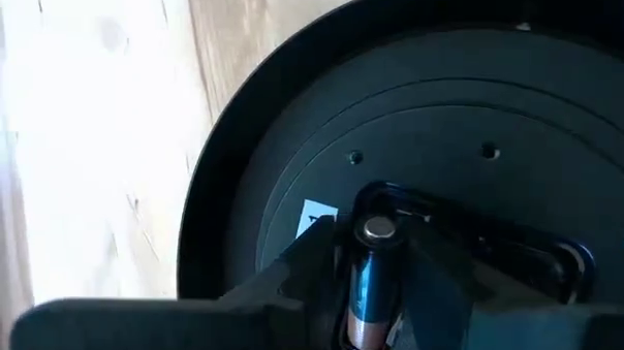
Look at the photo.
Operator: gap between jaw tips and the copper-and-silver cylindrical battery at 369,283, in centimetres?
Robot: about 2.1cm
